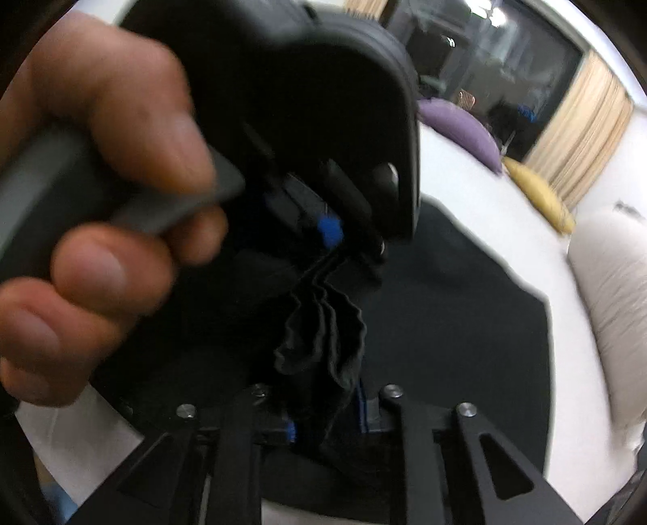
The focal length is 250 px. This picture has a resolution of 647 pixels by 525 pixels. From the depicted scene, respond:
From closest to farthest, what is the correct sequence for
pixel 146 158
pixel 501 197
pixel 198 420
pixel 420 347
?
pixel 146 158 < pixel 198 420 < pixel 420 347 < pixel 501 197

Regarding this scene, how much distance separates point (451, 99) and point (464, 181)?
2.503 meters

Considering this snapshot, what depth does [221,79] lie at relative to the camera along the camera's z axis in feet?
0.188

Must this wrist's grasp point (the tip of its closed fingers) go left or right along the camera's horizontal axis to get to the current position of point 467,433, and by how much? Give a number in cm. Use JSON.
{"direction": "right", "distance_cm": 4.1}

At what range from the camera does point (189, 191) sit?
56mm

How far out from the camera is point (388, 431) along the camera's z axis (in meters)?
0.064

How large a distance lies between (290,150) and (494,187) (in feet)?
2.096

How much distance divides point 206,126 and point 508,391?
0.902 ft

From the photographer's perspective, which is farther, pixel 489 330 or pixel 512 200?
pixel 512 200

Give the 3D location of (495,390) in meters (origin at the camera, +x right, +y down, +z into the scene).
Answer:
(0.153, 0.098, 0.166)

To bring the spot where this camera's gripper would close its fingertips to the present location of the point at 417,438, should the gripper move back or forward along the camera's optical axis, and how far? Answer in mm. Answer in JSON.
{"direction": "back", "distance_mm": 74}

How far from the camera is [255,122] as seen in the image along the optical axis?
3.06 inches

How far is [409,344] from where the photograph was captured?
6.97 inches

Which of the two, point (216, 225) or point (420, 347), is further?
point (420, 347)

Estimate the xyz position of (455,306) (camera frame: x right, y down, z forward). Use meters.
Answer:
(0.127, 0.026, 0.214)

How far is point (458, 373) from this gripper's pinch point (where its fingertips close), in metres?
0.126

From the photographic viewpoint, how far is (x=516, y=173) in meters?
0.773

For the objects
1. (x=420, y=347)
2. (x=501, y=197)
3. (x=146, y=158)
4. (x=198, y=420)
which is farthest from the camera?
(x=501, y=197)

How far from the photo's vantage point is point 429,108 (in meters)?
0.667

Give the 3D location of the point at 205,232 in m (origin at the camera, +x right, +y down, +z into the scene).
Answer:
(-0.035, -0.014, 0.070)

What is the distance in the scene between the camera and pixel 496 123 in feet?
5.107

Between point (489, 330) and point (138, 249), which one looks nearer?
point (138, 249)

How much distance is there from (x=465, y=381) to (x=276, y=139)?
211mm

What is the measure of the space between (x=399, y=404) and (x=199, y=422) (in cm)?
6.5

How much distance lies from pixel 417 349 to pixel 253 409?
0.142 meters

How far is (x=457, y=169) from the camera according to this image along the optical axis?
43.7 centimetres

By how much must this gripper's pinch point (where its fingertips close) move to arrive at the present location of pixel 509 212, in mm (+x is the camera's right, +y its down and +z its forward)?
(408, -182, 292)
